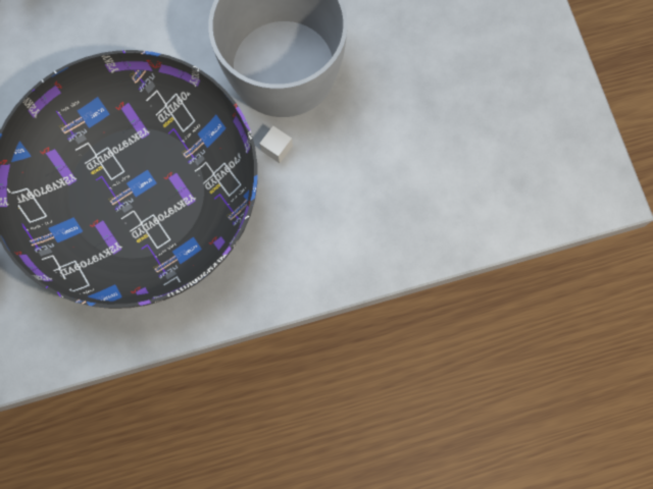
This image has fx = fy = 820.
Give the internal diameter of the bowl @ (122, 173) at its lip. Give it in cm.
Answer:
23.3 cm
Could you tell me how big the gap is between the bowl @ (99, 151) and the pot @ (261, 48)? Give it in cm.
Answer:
1.0 cm
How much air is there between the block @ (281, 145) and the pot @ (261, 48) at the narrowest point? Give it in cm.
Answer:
1.4 cm
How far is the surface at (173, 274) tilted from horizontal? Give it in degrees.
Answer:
34°
